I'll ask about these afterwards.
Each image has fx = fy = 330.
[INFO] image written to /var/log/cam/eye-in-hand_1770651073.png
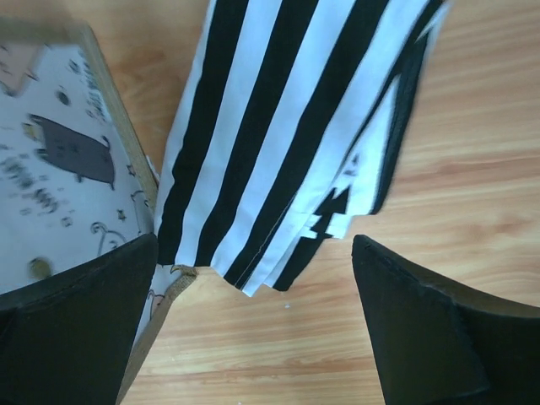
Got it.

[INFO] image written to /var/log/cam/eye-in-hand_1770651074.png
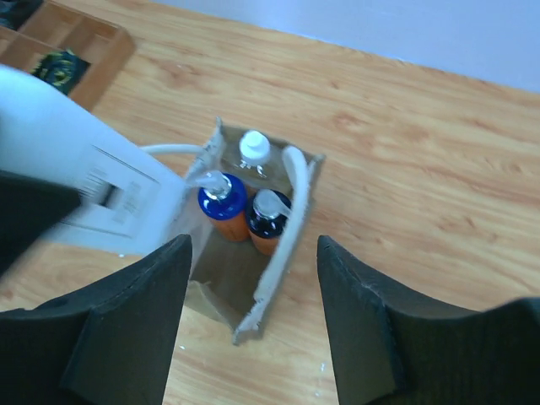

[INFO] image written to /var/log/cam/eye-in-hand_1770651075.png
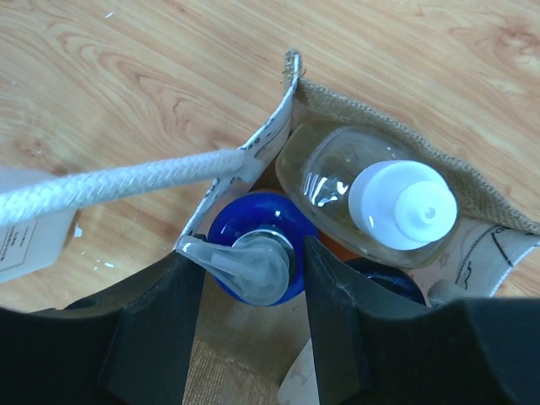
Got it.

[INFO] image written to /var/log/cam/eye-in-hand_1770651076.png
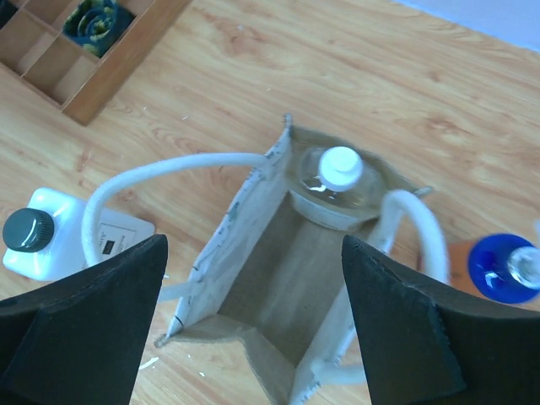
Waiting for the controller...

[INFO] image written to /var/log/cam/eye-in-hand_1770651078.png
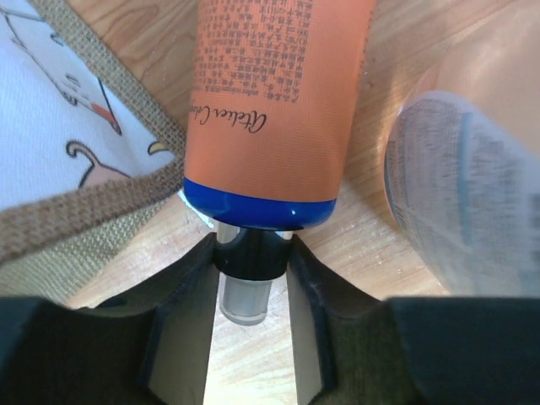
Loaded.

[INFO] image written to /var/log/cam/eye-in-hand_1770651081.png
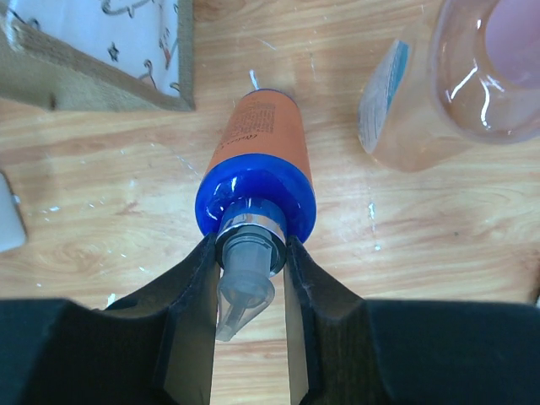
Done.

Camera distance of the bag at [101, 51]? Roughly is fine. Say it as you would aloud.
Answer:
One hundred seventy-eight millimetres
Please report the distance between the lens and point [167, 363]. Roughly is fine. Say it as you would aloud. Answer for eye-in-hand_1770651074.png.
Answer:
One hundred fifteen millimetres
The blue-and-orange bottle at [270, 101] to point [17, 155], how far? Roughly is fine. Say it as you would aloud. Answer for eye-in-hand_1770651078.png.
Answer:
Seventy millimetres
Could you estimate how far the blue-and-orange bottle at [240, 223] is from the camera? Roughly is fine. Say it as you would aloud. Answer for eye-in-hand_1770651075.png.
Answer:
One hundred fifty-two millimetres
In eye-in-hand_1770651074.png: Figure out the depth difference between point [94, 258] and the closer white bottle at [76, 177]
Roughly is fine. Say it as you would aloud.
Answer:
Three hundred eight millimetres
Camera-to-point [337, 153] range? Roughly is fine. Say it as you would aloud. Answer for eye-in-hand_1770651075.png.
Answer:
One hundred thirty-eight millimetres
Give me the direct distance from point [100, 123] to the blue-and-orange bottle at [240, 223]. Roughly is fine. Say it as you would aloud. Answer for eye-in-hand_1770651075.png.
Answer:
Two hundred seven millimetres
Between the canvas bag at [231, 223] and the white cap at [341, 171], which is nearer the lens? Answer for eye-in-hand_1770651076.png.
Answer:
The white cap
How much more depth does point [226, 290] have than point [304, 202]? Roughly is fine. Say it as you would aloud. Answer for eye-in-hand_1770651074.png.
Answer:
Two hundred twenty-one millimetres
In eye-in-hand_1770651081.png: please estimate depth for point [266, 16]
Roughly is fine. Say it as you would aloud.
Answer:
Two hundred sixty-seven millimetres
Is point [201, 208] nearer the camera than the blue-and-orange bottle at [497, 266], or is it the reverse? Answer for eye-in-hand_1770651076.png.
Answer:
The blue-and-orange bottle at [497, 266]
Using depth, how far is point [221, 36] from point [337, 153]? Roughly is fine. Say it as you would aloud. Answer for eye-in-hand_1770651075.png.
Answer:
One hundred ninety-six millimetres
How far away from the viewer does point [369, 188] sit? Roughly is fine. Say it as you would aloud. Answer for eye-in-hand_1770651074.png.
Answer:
Five hundred nine millimetres
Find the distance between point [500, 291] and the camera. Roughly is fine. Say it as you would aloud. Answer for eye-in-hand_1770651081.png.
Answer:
Two hundred seventy-two millimetres
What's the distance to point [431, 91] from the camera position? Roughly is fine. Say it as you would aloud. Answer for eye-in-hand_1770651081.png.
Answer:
One hundred fifteen millimetres
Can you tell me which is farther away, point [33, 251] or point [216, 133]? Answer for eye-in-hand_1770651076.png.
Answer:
Point [216, 133]
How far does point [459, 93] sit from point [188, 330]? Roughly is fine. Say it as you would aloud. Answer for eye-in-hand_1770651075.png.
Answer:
Two hundred eighty-four millimetres
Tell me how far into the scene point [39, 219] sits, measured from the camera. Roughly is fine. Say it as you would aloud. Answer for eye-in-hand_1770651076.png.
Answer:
Two hundred sixty-one millimetres
